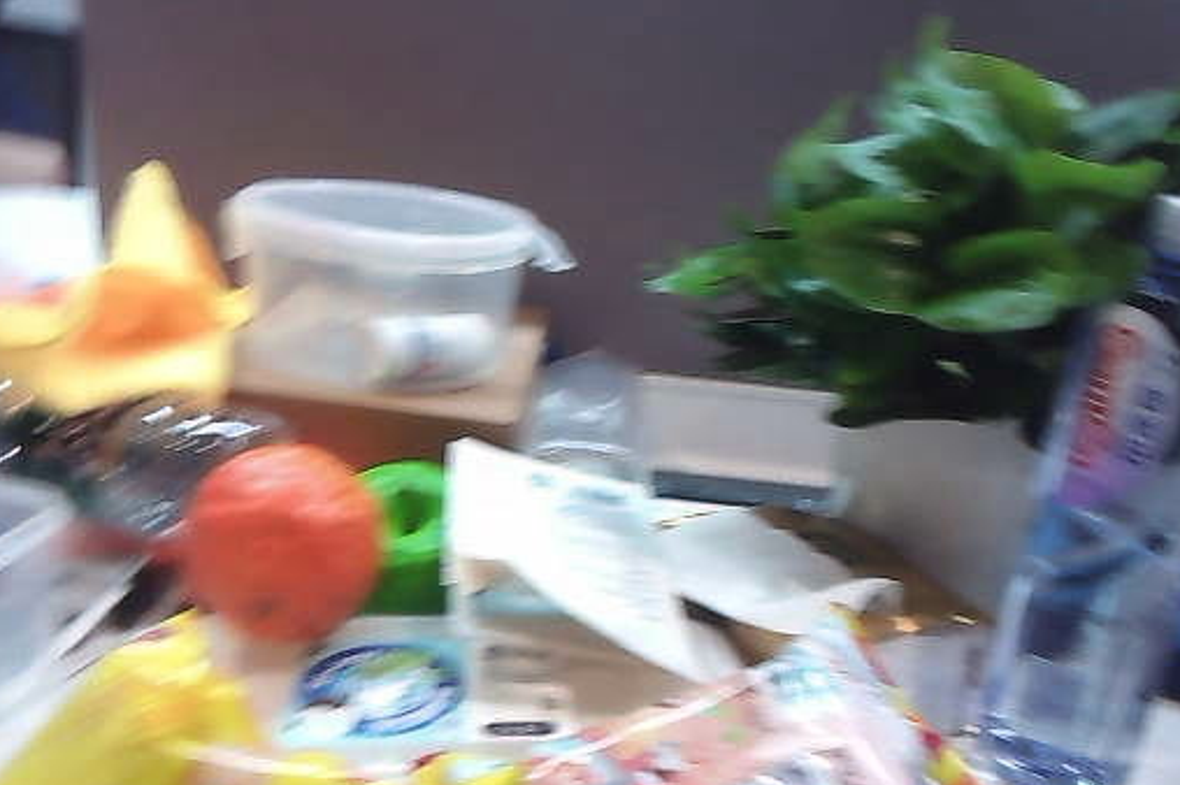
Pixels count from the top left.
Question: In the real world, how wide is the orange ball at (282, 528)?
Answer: 7.2 cm

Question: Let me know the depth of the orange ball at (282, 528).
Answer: 38.7 cm

